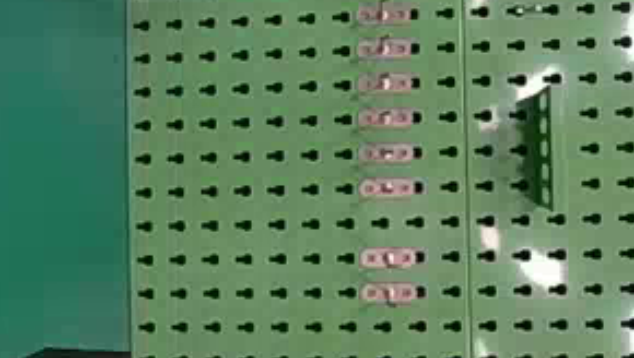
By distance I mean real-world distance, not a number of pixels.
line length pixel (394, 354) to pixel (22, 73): 23.1 inches.
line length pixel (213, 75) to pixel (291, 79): 4.6 inches.
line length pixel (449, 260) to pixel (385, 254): 3.6 inches.
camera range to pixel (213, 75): 28.1 inches.
